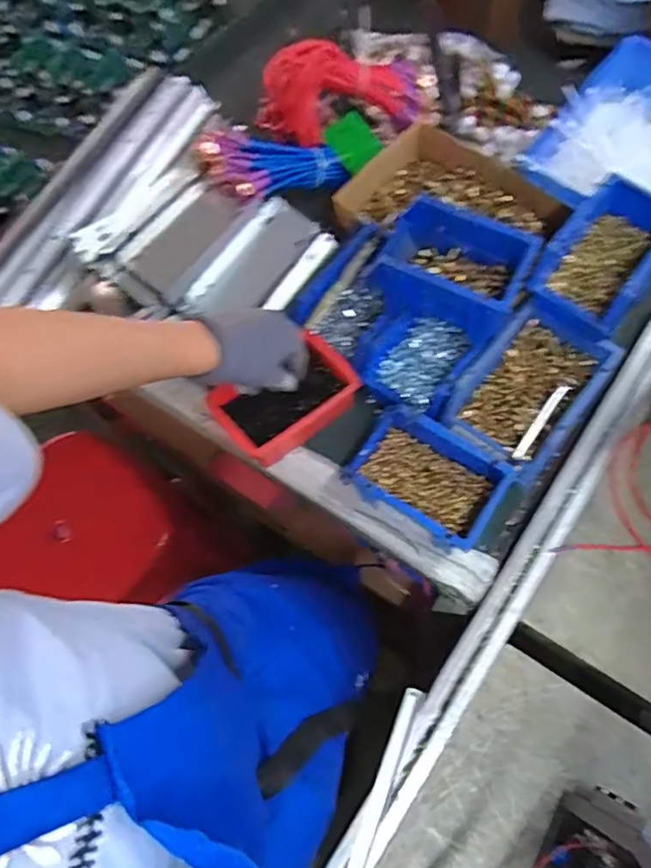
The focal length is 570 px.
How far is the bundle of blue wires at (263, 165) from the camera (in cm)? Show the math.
Edges: (194, 151), (349, 178)
Actual size ≈ 19.1 cm
Apparent size = √((349 − 194)² + (178 − 151)²) = 157 px
Distance from the camera = focal length × actual size ÷ apparent size = 570 × 19.1 ÷ 157 = 69.3 cm
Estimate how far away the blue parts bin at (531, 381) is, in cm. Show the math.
Edges: (579, 326), (483, 452)
Actual size ≈ 17.4 cm
Apparent size = √((579 − 483)² + (452 − 326)²) = 158 px
Distance from the camera = focal length × actual size ÷ apparent size = 570 × 17.4 ÷ 158 = 62.8 cm
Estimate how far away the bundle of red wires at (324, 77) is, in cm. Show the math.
Edges: (261, 94), (419, 94)
Actual size ≈ 20.2 cm
Apparent size = 419 − 261 = 158 px
Distance from the camera = focal length × actual size ÷ apparent size = 570 × 20.2 ÷ 158 = 72.9 cm
